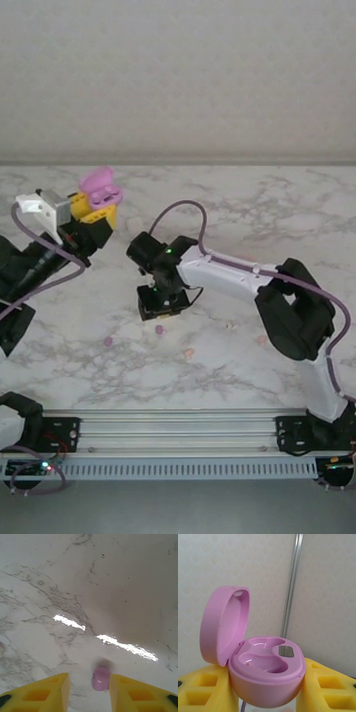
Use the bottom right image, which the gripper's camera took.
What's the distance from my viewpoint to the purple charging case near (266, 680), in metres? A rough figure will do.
0.06 metres.
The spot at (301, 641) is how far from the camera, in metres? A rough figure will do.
0.95 metres.
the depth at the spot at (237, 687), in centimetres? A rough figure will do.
7 centimetres.
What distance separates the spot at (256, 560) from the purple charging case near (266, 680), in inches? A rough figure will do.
27 inches.
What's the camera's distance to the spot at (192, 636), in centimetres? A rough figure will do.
56 centimetres.
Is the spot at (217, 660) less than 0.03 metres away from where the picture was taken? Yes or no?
No.
